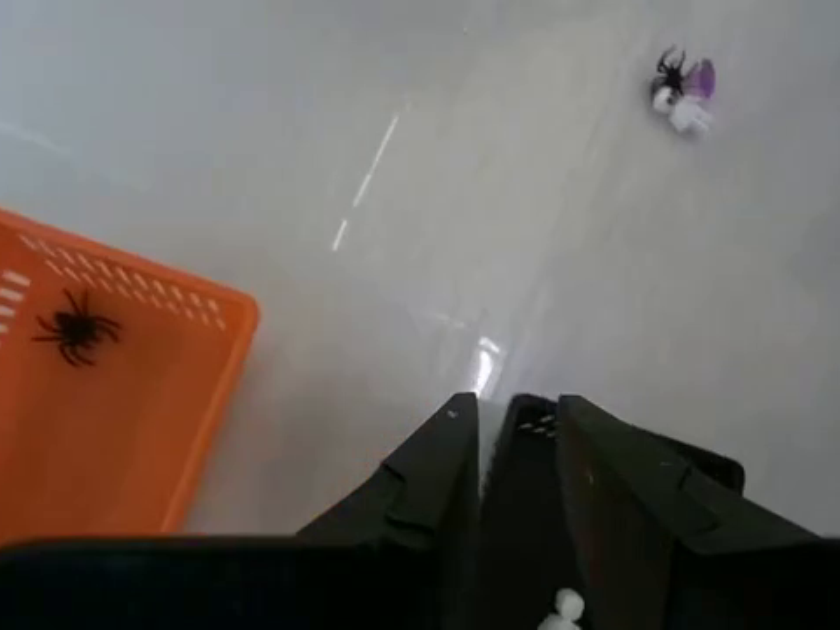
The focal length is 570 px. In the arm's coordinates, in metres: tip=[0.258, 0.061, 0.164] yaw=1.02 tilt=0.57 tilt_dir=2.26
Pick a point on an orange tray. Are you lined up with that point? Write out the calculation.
Orange tray: at (25, 412)
Going straight down, the gripper lands at: (419, 424)
Offset right in the picture: about -0.167 m
Offset up in the picture: about 0.005 m
Picture right, in the arm's axes = (cos(yaw), sin(yaw)) = (cos(1.02), sin(1.02)) = (0.523, 0.852)
Picture up, in the arm's axes = (-sin(yaw), cos(yaw)) = (-0.852, 0.523)
Move = offset right * picture right + offset up * picture up = -0.167 * (0.523, 0.852) + 0.005 * (-0.852, 0.523) = (-0.092, -0.140) m
Goal = tip + move = (0.258, 0.061) + (-0.092, -0.140) = (0.166, -0.079) m
Distance to move = sqrt((-0.092)^2 + (-0.140)^2) = 0.168 m
Lined up (within 0.02 m)? 0.168 >= 0.02, so no
